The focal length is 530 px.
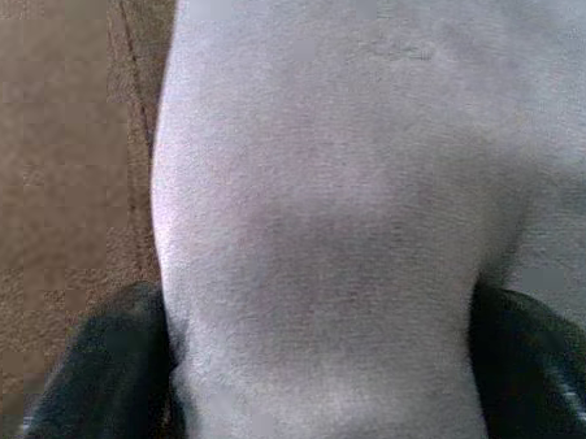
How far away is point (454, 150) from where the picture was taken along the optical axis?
0.095 m

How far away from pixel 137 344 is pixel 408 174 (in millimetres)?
51

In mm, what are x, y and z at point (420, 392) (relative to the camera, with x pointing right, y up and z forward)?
(19, -26, 80)

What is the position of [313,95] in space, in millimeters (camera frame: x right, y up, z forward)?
(4, 21, 93)

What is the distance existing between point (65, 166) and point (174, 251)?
0.062 metres

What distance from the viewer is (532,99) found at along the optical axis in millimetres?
107

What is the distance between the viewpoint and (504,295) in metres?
0.090

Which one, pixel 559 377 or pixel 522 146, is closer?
pixel 559 377

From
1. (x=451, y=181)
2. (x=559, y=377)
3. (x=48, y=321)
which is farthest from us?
(x=48, y=321)

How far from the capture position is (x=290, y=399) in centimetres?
7.8

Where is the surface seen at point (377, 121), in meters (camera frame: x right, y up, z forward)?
(0.014, 0.017, 0.093)

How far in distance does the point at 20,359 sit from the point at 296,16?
0.091m

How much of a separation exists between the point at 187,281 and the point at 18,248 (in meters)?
0.059

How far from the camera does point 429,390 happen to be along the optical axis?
0.081m

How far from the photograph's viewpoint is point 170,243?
0.087m

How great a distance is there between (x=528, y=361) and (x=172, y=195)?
2.41 inches

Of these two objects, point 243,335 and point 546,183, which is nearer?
point 243,335

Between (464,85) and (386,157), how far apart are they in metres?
0.026

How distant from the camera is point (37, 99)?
0.141 meters

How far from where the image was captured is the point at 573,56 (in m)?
0.117

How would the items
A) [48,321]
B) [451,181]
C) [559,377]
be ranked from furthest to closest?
[48,321] > [451,181] > [559,377]

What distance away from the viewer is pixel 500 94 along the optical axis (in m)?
0.105
